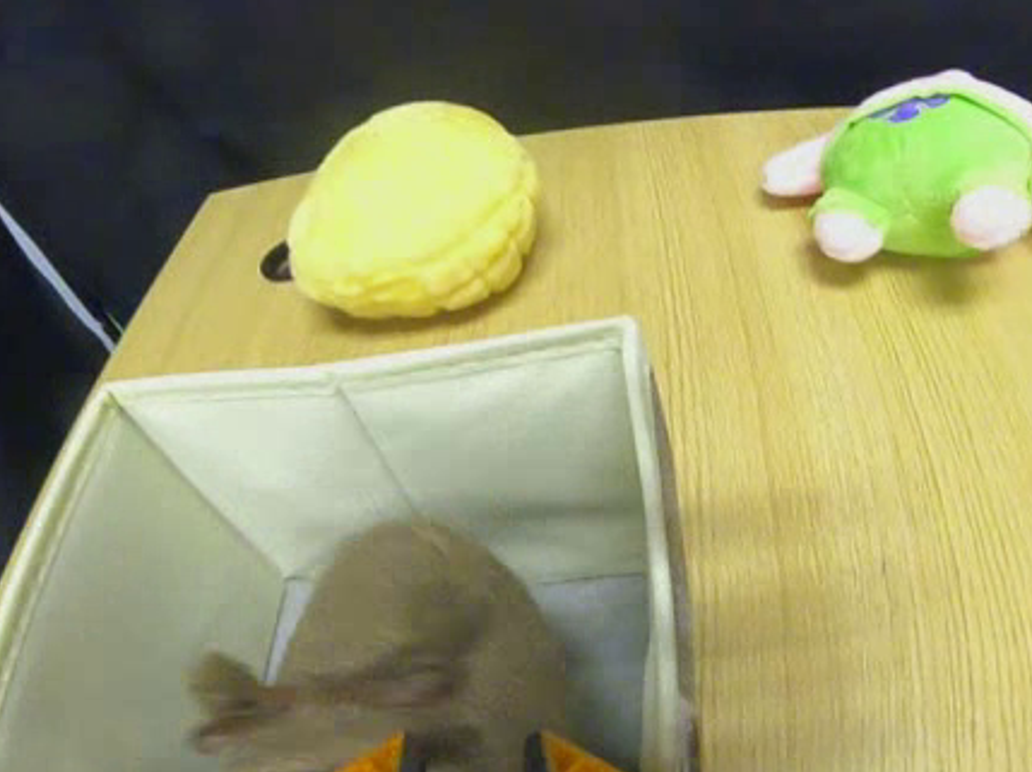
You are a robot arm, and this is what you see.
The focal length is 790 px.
Given the yellow plush toy located at 414,210, is the open storage box located at 66,655 left or right of it in the image? -> left
To place the green plush toy located at 917,171 at the open storage box located at 66,655, which direction across the image would it travel, left or right? -> left
Is the yellow plush toy located at 414,210 more than 90 millimetres in width? -> yep
If the robot picked up the open storage box located at 66,655 and carried it to the yellow plush toy located at 414,210, would that object end up farther from the camera or closer to it than where it started? -> farther
The green plush toy located at 917,171 stays put while the open storage box located at 66,655 is moved to it. Is that move closer to the camera or farther from the camera? -> farther
